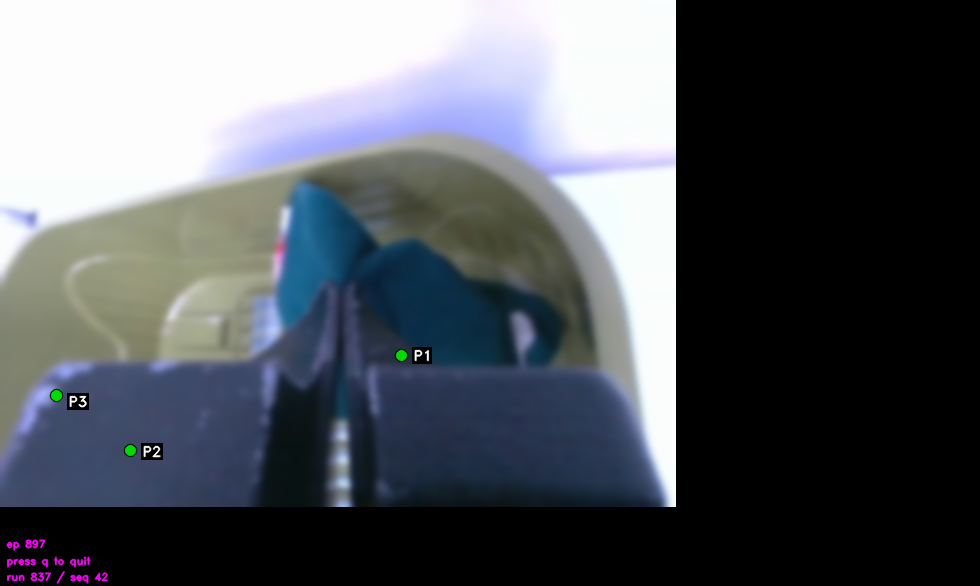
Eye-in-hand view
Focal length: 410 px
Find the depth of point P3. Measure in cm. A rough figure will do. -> approx. 4 cm
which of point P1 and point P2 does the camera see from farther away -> point P1
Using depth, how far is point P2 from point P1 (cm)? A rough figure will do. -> approx. 6 cm
